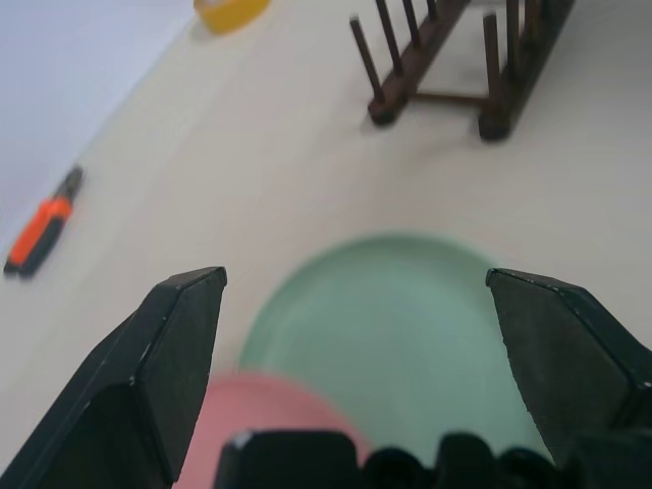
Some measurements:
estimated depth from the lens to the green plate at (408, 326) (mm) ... 239
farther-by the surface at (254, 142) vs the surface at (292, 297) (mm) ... 116
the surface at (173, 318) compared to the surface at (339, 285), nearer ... surface at (173, 318)
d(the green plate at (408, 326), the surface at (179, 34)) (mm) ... 590
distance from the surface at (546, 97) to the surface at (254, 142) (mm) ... 254
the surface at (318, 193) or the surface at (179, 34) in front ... surface at (318, 193)
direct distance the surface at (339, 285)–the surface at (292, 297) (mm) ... 34
